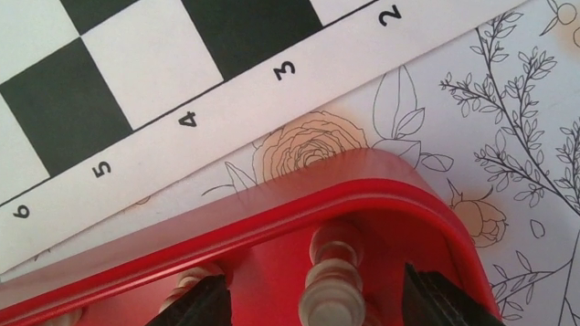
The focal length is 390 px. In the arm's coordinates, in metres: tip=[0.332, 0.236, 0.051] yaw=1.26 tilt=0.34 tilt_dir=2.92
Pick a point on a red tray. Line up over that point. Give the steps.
Red tray: pixel (248, 231)
Spot straight below the gripper: (324, 296)
Error right in the picture ≈ -0.015 m
Error up in the picture ≈ 0.020 m
Picture right, in the arm's axes = (cos(yaw), sin(yaw)) = (cos(1.26), sin(1.26)) = (0.306, 0.952)
Picture up, in the arm's axes = (-sin(yaw), cos(yaw)) = (-0.952, 0.306)
Move = error right × picture right + error up × picture up = -0.015 × (0.306, 0.952) + 0.020 × (-0.952, 0.306) = (-0.024, -0.008) m
Target = tip + move = (0.332, 0.236) + (-0.024, -0.008) = (0.308, 0.228) m
Distance to move = √((-0.024)² + (-0.008)²) = 0.025 m
Lined up before the move (within 0.02 m)? 0.025 ≥ 0.02, so no
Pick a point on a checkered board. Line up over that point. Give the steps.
Checkered board: pixel (131, 48)
Spot straight below the gripper: (324, 296)
Error right in the picture ≈ -0.067 m
Error up in the picture ≈ 0.067 m
Picture right, in the arm's axes = (cos(yaw), sin(yaw)) = (cos(1.26), sin(1.26)) = (0.306, 0.952)
Picture up, in the arm's axes = (-sin(yaw), cos(yaw)) = (-0.952, 0.306)
Move = error right × picture right + error up × picture up = -0.067 × (0.306, 0.952) + 0.067 × (-0.952, 0.306) = (-0.084, -0.043) m
Target = tip + move = (0.332, 0.236) + (-0.084, -0.043) = (0.248, 0.193) m
Distance to move = √((-0.084)² + (-0.043)²) = 0.094 m
Lined up before the move (within 0.02 m)? 0.094 ≥ 0.02, so no
